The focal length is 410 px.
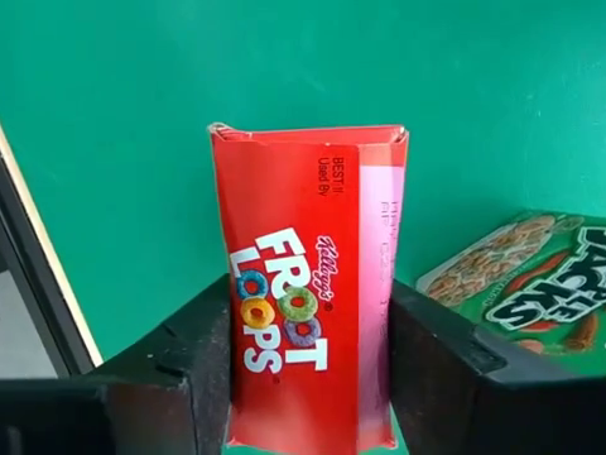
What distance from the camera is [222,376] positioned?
0.079 m

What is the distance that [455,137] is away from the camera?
0.206 metres

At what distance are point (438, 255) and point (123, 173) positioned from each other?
162mm

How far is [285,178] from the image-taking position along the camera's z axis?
0.081 m

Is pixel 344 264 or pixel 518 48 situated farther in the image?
pixel 518 48

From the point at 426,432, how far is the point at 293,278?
0.038 metres

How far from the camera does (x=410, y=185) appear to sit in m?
0.207

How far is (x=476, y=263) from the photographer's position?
7.48 inches

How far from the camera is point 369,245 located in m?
0.084

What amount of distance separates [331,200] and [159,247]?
0.144m

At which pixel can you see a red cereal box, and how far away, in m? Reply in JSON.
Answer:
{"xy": [303, 267], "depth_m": 0.084}

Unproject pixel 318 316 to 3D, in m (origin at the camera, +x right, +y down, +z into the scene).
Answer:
(0.003, 0.018, 0.085)

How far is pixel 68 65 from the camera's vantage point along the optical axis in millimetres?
189

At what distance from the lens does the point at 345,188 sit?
0.081m

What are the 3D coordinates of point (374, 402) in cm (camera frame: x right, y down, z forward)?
(1.5, 3.8, 9.0)

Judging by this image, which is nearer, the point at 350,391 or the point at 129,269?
the point at 350,391

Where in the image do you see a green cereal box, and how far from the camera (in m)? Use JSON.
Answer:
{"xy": [556, 278], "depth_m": 0.149}

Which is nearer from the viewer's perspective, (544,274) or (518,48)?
(544,274)

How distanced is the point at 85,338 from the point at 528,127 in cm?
24.7
